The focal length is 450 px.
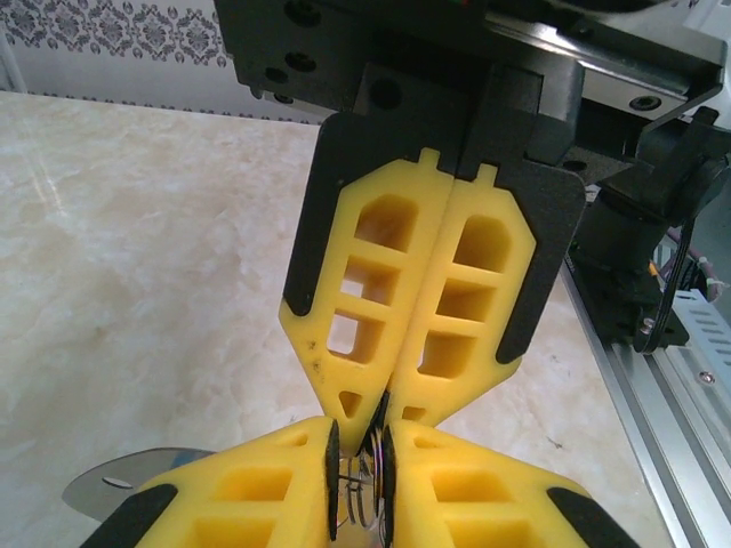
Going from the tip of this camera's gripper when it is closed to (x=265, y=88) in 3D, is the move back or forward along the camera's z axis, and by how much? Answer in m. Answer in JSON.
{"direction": "forward", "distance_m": 0.019}

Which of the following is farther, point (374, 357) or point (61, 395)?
point (61, 395)

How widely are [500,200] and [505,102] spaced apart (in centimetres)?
1.7

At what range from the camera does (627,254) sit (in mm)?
374

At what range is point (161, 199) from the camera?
0.439 m

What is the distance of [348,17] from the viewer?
0.255 ft

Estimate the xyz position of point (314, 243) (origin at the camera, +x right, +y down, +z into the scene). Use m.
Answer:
(-0.008, -0.006, 0.084)

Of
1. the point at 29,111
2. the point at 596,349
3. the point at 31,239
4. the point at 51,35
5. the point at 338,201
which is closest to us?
the point at 338,201

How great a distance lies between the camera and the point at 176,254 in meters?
0.380

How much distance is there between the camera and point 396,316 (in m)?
0.088

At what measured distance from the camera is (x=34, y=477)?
0.237m

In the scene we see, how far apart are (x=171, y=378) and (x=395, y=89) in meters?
0.263

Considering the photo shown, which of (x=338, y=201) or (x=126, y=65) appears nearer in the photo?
(x=338, y=201)

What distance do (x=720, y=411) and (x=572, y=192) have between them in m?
0.322

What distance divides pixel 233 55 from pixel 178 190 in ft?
1.283

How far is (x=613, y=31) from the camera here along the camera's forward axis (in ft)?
0.282

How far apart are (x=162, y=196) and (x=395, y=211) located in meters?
0.412

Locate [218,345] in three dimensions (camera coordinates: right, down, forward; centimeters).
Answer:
(-9.7, 4.7, 31.3)

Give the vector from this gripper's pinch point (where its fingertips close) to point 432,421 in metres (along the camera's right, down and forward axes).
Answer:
(0.015, -0.004, 0.001)

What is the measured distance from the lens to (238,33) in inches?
3.48

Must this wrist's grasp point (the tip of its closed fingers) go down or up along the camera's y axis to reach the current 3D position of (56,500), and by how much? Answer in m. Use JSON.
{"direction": "down", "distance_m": 0.081}

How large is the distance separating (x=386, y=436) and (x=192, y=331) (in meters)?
0.263

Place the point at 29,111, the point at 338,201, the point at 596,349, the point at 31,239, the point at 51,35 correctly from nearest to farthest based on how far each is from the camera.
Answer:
the point at 338,201
the point at 596,349
the point at 31,239
the point at 29,111
the point at 51,35

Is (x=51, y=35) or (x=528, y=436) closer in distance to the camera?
(x=528, y=436)

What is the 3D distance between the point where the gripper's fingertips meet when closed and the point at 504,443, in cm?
21.3

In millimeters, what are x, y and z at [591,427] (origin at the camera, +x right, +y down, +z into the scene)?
(151, 97, 288)

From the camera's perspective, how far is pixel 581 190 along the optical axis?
0.085m
